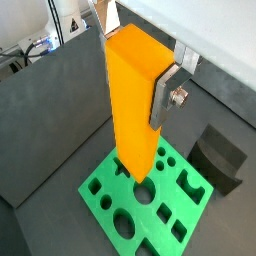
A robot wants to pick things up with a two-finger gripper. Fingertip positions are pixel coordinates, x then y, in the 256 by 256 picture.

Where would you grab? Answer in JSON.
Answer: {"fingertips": [[215, 161], [226, 198]]}

